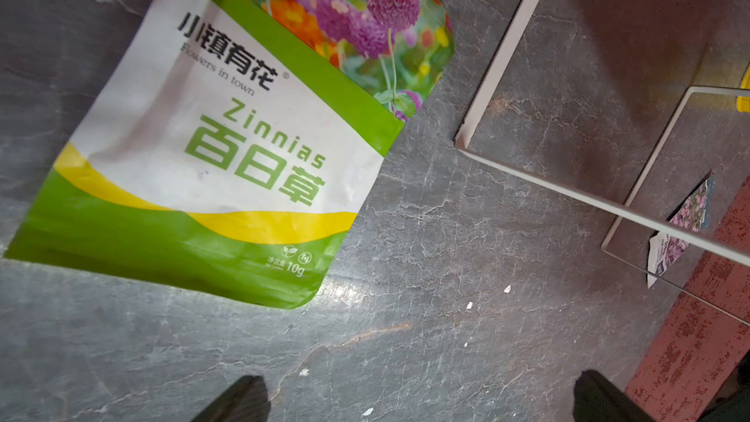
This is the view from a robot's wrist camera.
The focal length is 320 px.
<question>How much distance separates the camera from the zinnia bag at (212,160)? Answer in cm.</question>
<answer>13.7</answer>
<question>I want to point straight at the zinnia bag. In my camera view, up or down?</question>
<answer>up</answer>
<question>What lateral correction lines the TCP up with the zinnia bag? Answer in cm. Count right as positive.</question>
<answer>-8.8</answer>
